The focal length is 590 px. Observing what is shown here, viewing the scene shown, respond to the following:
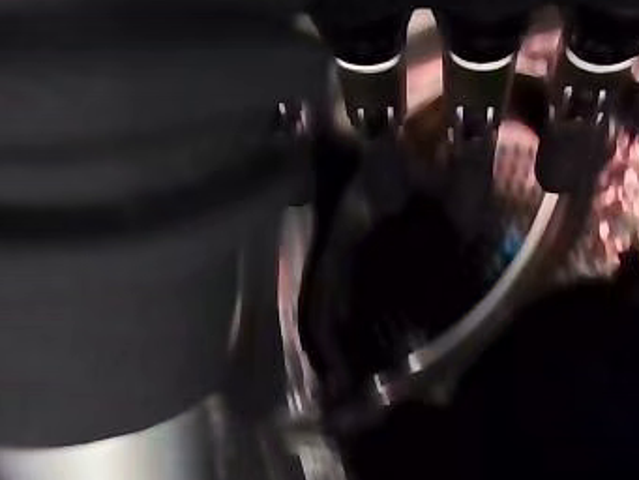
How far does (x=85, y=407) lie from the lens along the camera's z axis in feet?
0.224

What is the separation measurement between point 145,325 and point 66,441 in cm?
1.8

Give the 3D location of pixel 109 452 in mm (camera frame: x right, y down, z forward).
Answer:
(-25, 25, 71)

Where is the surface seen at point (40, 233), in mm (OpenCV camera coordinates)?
(-24, 0, 57)

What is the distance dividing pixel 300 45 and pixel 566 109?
0.094m

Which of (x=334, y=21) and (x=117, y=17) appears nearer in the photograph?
(x=117, y=17)

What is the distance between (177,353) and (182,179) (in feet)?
0.069

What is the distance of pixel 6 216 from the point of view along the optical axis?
0.057 metres

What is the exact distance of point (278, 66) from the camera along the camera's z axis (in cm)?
6.0

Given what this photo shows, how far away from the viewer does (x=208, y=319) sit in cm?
6.9

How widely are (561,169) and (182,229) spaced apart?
0.411 feet

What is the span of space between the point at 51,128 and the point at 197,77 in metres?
0.012

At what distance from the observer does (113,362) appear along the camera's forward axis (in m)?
0.066

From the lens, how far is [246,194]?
2.52 inches

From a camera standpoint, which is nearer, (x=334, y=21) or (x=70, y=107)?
(x=70, y=107)

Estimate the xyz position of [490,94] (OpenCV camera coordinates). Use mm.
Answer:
(40, -33, 142)

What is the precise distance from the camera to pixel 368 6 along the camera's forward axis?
85 millimetres

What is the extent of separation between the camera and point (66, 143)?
0.054 meters

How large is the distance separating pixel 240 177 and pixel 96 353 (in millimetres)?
24

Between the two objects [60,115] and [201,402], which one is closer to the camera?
[60,115]

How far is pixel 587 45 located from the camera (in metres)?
0.116
